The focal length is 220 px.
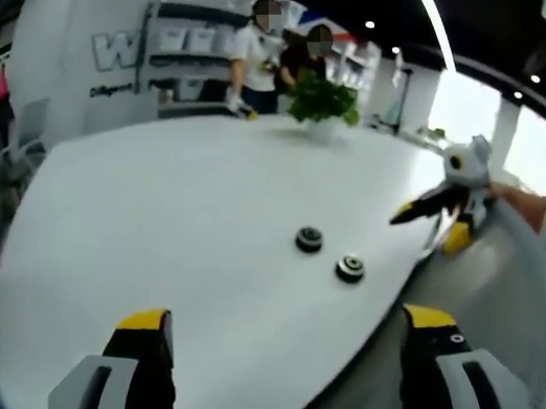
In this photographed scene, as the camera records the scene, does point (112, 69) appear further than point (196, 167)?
Yes

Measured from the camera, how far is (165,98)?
6.017 feet

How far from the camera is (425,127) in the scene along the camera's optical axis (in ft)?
10.973

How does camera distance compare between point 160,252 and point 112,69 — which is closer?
point 160,252

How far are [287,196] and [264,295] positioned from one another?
0.253 m

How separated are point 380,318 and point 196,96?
8.231ft

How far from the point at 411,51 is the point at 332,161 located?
17.935ft

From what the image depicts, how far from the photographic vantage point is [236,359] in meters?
0.178

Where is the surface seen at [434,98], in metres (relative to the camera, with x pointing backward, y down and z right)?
(-3.575, -2.384, 3.570)

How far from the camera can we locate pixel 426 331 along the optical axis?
69 millimetres

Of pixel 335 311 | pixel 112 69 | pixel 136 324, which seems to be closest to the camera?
pixel 136 324

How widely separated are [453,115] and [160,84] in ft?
17.549

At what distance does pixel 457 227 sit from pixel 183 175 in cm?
53.5

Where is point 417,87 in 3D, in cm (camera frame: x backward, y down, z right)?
(-380.6, -273.0, 330.7)

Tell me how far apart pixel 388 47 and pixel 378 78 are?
0.911 metres

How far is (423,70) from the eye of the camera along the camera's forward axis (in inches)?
140.31

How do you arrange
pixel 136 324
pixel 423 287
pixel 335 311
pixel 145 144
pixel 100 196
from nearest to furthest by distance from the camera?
1. pixel 136 324
2. pixel 335 311
3. pixel 423 287
4. pixel 100 196
5. pixel 145 144

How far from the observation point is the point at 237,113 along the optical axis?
46.10 inches

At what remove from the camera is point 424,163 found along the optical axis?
1.025m

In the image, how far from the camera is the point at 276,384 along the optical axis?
159mm

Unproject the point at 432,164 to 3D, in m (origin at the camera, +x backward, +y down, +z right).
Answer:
(-1.050, -0.238, 0.934)

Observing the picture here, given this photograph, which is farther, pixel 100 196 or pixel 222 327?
pixel 100 196

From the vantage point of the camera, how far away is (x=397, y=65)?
1.572m
